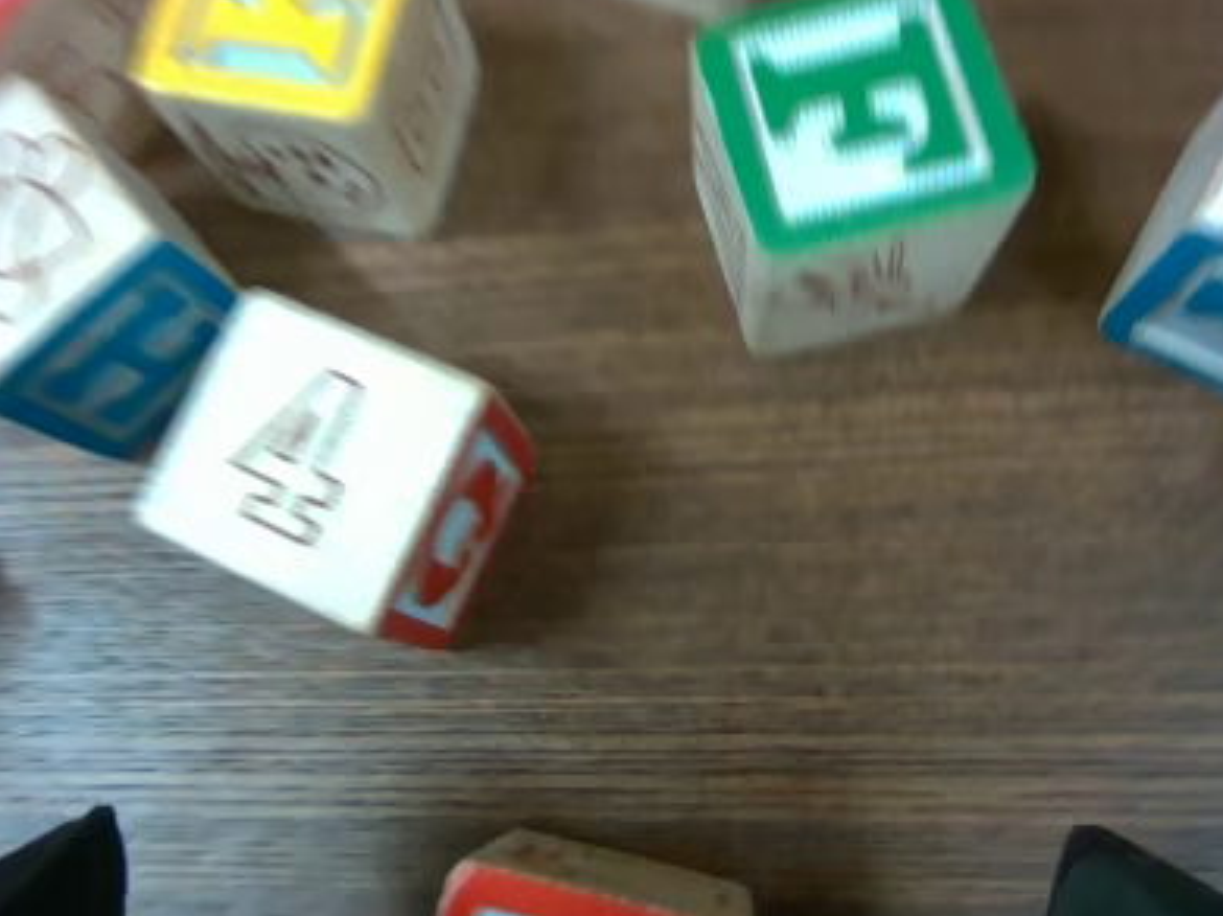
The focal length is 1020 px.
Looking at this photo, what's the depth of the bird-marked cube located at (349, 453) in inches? Close to 4.2 inches.
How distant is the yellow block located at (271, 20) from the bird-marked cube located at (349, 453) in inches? 2.2 inches or so.
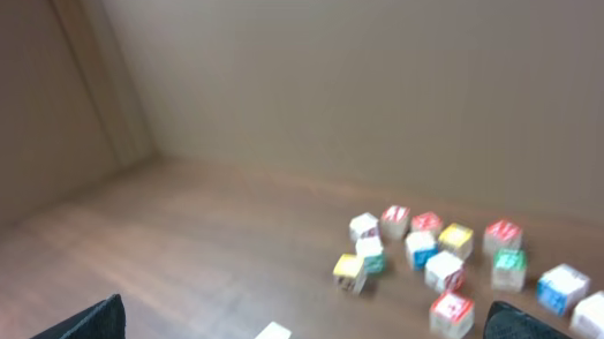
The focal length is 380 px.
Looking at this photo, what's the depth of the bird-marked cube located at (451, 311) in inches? Close to 14.4 inches.
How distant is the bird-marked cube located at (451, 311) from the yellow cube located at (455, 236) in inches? 4.8 inches or so.
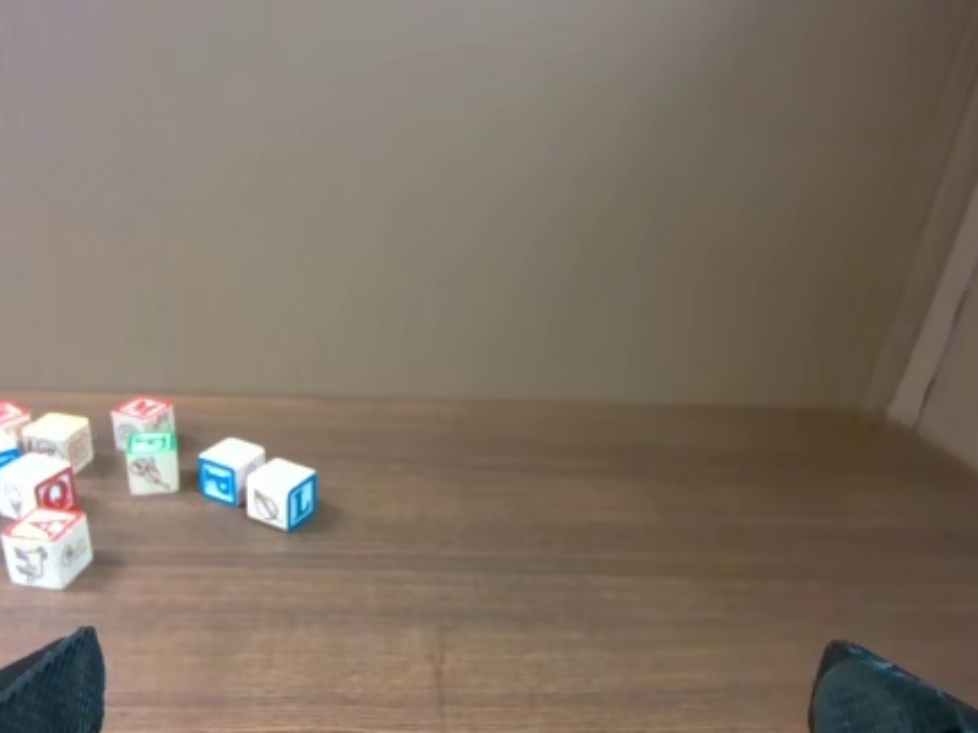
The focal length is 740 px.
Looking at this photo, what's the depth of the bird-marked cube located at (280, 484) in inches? Close to 17.6 inches.
